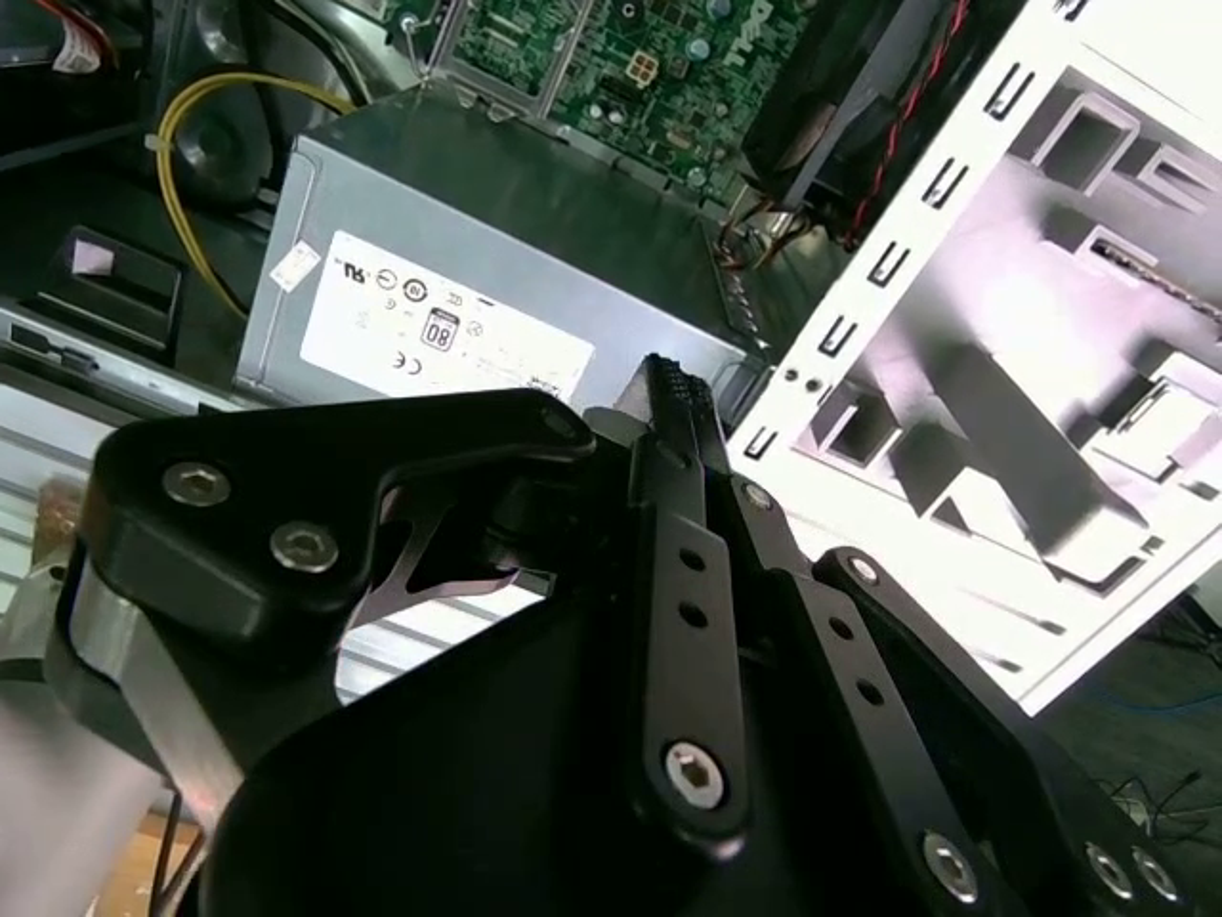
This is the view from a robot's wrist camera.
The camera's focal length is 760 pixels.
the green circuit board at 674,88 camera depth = 0.308 m
